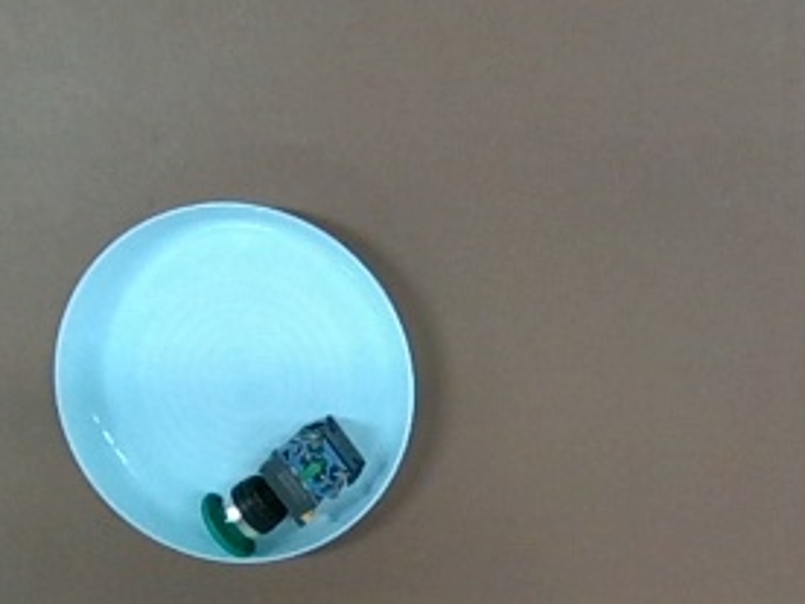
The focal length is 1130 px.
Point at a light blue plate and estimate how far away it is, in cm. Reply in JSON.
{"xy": [228, 325], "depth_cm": 58.1}
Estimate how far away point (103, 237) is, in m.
0.583
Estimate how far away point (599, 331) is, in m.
0.575
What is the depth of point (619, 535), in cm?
59.1
